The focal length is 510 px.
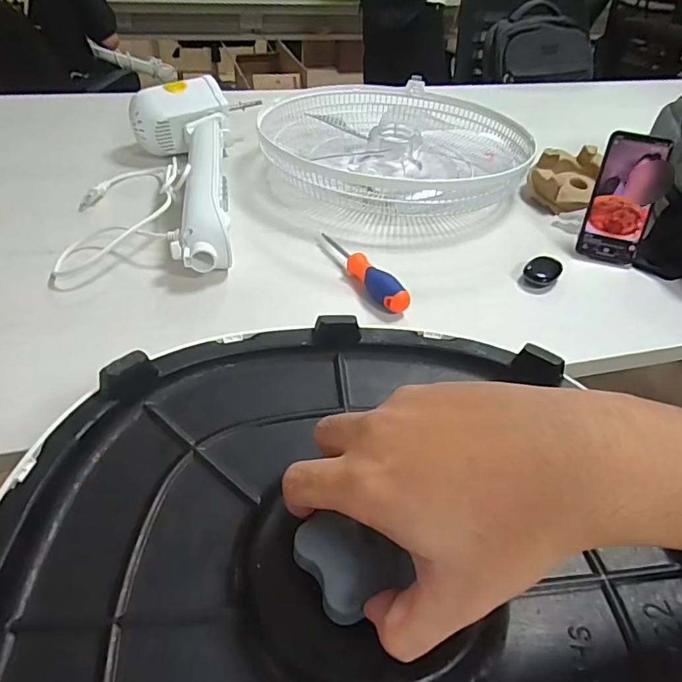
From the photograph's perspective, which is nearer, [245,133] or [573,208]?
[573,208]

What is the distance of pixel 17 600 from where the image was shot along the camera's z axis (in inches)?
9.44

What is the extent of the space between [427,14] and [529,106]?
0.956 metres

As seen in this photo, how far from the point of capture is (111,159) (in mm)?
887

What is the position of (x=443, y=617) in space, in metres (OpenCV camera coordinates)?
(0.040, 0.109, 0.199)

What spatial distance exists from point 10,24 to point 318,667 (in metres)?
2.175

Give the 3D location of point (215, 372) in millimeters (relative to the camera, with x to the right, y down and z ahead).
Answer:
(-90, 23, 365)

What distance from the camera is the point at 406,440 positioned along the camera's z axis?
0.211m

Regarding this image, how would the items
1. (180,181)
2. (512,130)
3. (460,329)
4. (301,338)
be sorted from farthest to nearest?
(512,130) > (180,181) > (460,329) > (301,338)

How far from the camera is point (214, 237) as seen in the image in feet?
1.957

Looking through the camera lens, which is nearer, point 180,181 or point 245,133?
point 180,181

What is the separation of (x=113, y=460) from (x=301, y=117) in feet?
2.455

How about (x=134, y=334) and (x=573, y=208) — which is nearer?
(x=134, y=334)

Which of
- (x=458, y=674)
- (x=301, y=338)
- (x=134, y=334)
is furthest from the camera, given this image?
(x=134, y=334)

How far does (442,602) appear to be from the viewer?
198 mm

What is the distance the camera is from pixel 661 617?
26.5 centimetres

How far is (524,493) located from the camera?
185 mm

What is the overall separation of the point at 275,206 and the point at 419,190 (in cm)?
23.7

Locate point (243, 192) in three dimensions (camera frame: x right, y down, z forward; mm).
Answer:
(-153, -233, 797)

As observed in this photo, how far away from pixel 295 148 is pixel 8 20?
1.488m

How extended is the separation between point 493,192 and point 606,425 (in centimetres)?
70.5

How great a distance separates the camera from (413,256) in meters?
0.697

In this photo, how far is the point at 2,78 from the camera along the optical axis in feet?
5.982
